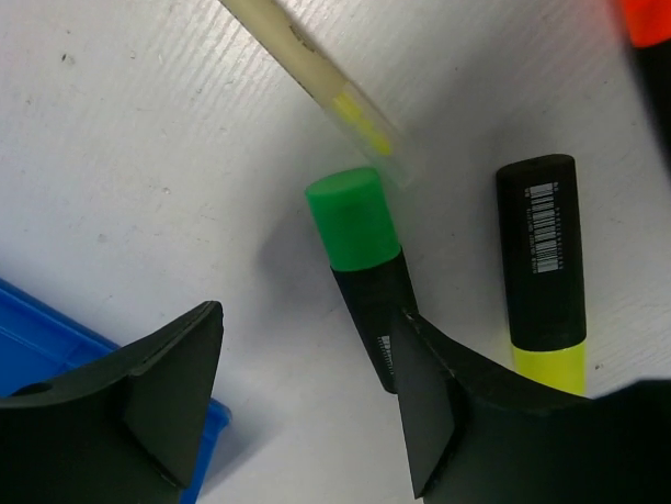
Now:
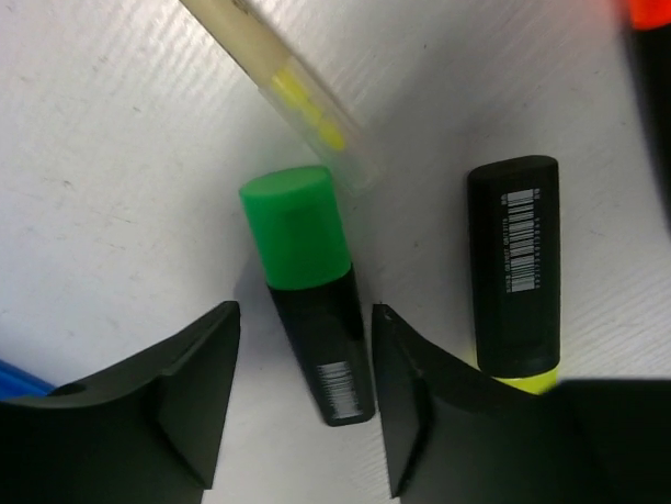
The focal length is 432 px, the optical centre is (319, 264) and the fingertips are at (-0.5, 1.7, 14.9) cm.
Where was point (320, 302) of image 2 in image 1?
[375, 281]
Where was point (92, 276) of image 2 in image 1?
[181, 265]
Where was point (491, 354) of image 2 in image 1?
[523, 329]
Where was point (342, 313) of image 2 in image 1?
[395, 291]
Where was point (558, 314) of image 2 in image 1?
[582, 294]
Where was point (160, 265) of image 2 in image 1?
[237, 255]
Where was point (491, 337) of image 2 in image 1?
[522, 314]
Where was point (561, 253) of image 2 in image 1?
[582, 238]
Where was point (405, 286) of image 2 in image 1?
[445, 270]
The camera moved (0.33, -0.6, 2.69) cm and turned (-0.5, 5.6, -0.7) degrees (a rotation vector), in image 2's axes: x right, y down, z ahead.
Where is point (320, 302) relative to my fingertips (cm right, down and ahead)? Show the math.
Match in image 1: (375, 281)
Lens distortion: small
Corrected for the turn = (375, 281) rotated by (0.5, -5.6, 0.7) degrees = (332, 278)
Shift in y = 278 - 302 = -24 px
Pixels from centre = 278 - 264 = 14 px
Depth = (focal length * move down - pixels from centre * move ahead) / shift = (432 * (-0.6) - 14 * 2.69) / (-24) = (-259.2 - 37.66) / (-24) = -296.86 / (-24) = 12.4 cm
Right of the camera = (x - centre x) * depth / focal length = (320 - 319) * 12.4 / 432 = 0.0 cm
Down from the camera = (y - centre y) * depth / focal length = (302 - 264) * 12.4 / 432 = 1.1 cm
Offset = (right, down, depth) - fingertips = (0.0, 1.1, 12.4) - (-0.5, 1.7, 14.9) = (0.5, -0.6, -2.5) cm
Would the fingertips close on that exact spot? no
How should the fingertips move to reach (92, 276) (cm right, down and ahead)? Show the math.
Match in image 1: (181, 265)
Lens distortion: small
Corrected for the turn = (181, 265) rotated by (0.5, -5.6, 0.7) degrees = (133, 259)
Shift in x = 133 - 92 = 41 px
Pixels from centre = 133 - 319 = -186 px
Depth = (focal length * move right - pixels from centre * move ahead) / shift = (432 * 0.33 - (-186) * 2.69) / 41 = (142.56 - (-500.34)) / 41 = 642.9 / 41 = 15.7 cm
Right of the camera = (x - centre x) * depth / focal length = (92 - 319) * 15.7 / 432 = -8.2 cm
Down from the camera = (y - centre y) * depth / focal length = (276 - 264) * 15.7 / 432 = 0.4 cm
Offset = (right, down, depth) - fingertips = (-8.2, 0.4, 15.7) - (-0.5, 1.7, 14.9) = (-7.7, -1.3, 0.8) cm
Would the fingertips close on that exact spot? no
